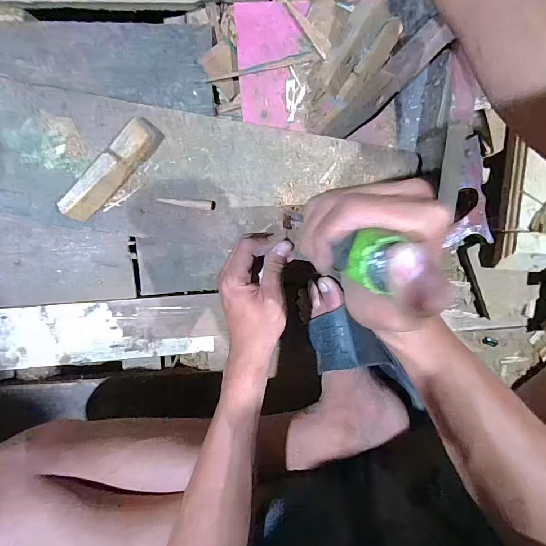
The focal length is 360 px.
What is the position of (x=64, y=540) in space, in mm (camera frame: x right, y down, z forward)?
(-187, 239, 323)

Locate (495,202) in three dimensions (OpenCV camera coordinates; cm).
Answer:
(30.9, -9.8, 50.2)

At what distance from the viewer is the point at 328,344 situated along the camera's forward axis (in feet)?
1.449

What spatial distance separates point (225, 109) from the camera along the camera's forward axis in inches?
19.48

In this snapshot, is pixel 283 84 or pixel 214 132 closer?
pixel 214 132

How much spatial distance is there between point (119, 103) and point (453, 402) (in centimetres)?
40.8

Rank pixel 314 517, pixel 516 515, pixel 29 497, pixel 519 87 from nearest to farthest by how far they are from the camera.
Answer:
pixel 516 515 < pixel 519 87 < pixel 29 497 < pixel 314 517

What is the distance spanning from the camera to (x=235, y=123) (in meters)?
0.393

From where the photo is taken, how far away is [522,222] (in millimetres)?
479

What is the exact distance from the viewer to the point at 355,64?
0.457 meters

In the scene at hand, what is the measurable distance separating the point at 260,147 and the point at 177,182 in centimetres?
10.1

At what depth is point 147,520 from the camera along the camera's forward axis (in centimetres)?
34.6

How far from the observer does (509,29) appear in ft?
0.922

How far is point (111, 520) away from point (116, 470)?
41mm

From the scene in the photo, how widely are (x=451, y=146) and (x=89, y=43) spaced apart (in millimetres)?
472

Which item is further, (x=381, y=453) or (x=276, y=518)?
(x=381, y=453)

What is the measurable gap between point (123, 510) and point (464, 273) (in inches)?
20.47

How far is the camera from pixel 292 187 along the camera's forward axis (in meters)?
0.411

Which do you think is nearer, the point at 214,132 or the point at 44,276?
the point at 214,132

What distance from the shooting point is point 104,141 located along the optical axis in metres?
0.382

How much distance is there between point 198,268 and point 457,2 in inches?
15.78

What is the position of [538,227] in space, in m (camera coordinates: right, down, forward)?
(0.346, -0.059, 0.469)

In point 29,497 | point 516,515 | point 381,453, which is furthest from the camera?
point 381,453
